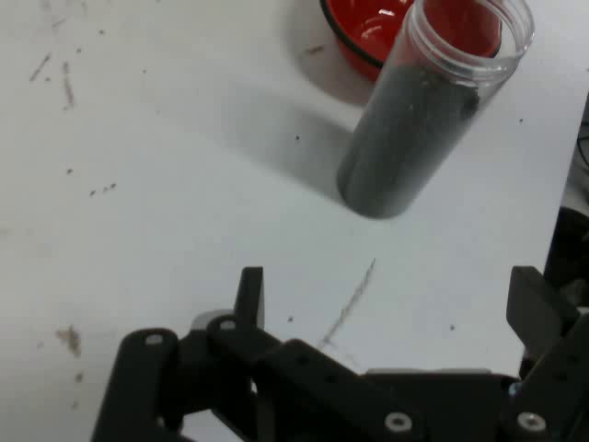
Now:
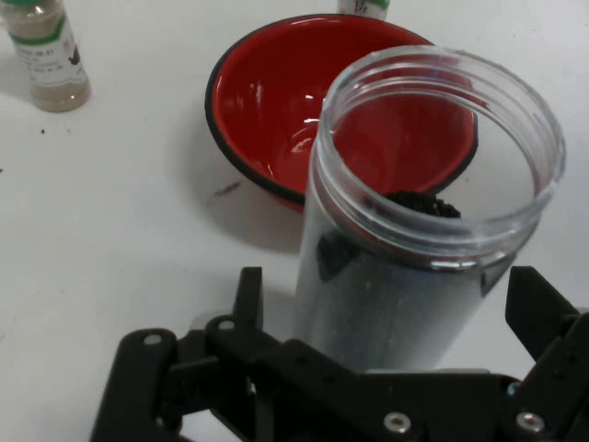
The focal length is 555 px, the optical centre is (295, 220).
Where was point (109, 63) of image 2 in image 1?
out of view
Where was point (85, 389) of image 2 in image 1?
[209, 156]
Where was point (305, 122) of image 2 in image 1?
[379, 12]
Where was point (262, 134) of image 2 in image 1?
[347, 15]
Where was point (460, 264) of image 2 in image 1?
[468, 84]
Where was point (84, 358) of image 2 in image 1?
[210, 138]
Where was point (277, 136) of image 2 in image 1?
[357, 19]
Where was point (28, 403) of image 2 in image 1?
[174, 156]
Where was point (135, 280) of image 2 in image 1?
[245, 98]
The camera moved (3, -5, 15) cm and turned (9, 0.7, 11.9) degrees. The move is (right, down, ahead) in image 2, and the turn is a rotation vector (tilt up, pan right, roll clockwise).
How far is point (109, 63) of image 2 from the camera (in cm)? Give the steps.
Same point in image 1: out of view, so can't triangulate
Depth: about 40.9 cm
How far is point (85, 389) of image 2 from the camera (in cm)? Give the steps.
Same point in image 1: (209, 156)
Lens distortion: small
Corrected for the turn = (209, 156) rotated by (-9, -0.7, -11.9) degrees = (200, 263)
Parallax in y = 263 - 389 = -126 px
Pixels from centre = 263 - 220 = 43 px
Depth = (focal length * move down - pixels from centre * move ahead) / parallax = (555 * (-5) - 43 * 15) / (-126) = (-2775 - 645) / (-126) = -3420 / (-126) = 27.1 cm
